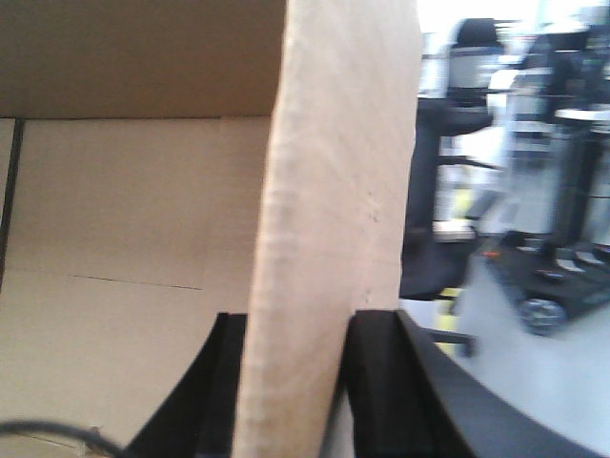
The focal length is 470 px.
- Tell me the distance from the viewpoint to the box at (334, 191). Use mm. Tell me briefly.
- Along the camera's viewing axis, the box at (334, 191) is 98 mm out.
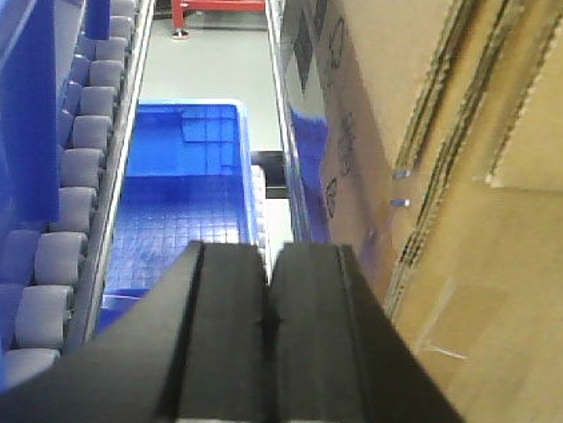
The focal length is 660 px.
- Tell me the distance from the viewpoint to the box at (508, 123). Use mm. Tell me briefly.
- Along the camera's viewing axis, the box at (508, 123) is 161 mm out.
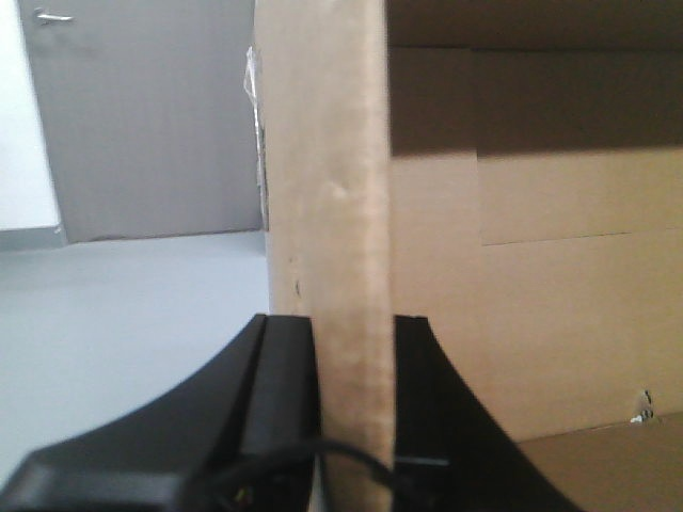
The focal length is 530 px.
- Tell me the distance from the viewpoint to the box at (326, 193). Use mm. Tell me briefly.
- Along the camera's viewing axis, the box at (326, 193) is 106 mm out.
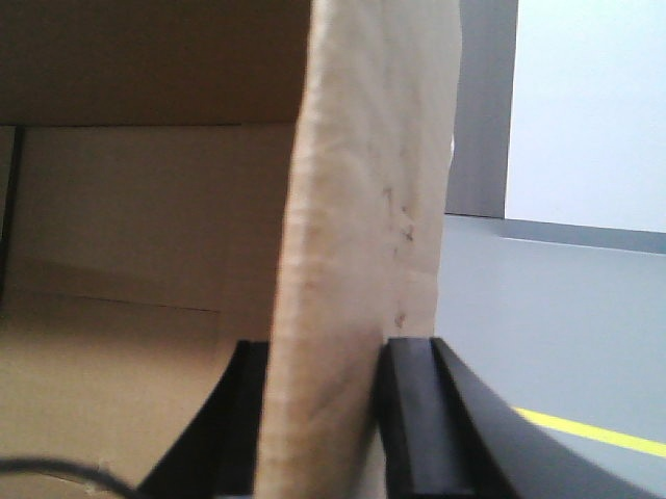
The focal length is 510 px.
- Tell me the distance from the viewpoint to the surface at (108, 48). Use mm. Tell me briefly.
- Along the camera's viewing axis, the surface at (108, 48) is 263 mm out.
